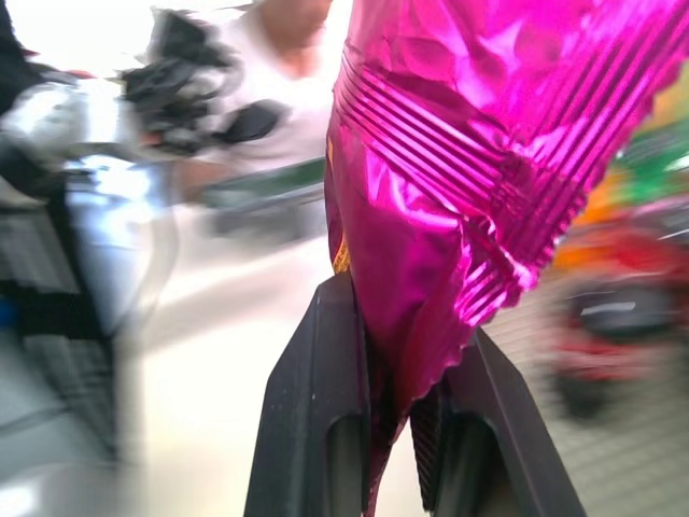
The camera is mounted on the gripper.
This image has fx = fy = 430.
Along the camera's viewing axis, point [440, 205] is 61mm out.
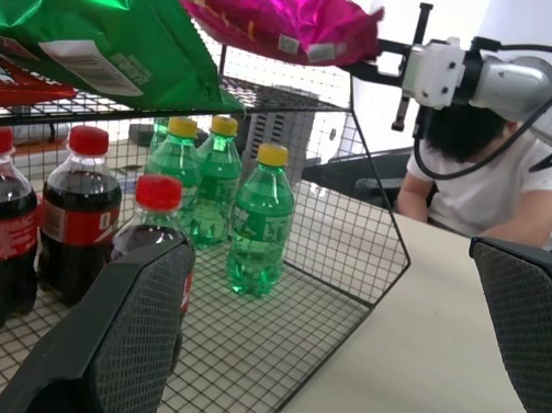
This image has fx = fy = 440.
Along the camera's viewing axis, point [429, 191] is 1238mm out.
